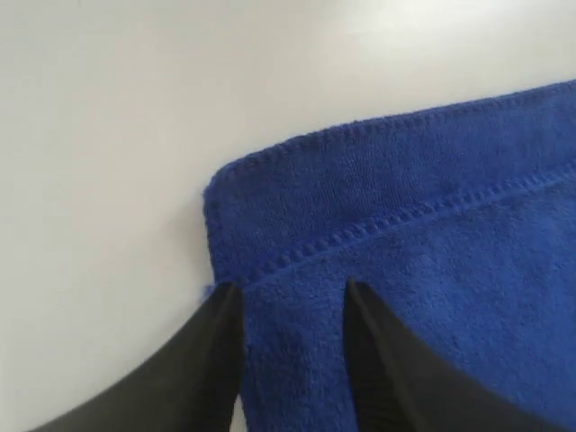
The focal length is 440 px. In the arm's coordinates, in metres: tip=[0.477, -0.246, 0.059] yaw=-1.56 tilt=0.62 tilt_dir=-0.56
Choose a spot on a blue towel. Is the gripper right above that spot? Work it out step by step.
Blue towel: at (438, 206)
Spot straight below the gripper: (265, 306)
Gap right in the image ≈ 0.072 m
Gap up in the image ≈ 0.036 m
Image right, in the arm's axes = (cos(yaw), sin(yaw)) = (cos(-1.56), sin(-1.56)) = (0.011, -1.000)
Image up, in the arm's axes = (-sin(yaw), cos(yaw)) = (1.000, 0.011)
Move = gap right · image right + gap up · image up = 0.072 · (0.011, -1.000) + 0.036 · (1.000, 0.011) = (0.037, -0.072) m
New position = tip + move = (0.477, -0.246) + (0.037, -0.072) = (0.514, -0.318) m
Length of the move = √(0.037² + (-0.072)²) = 0.081 m
Lined up (within 0.02 m)? 0.081 ≥ 0.02, so no
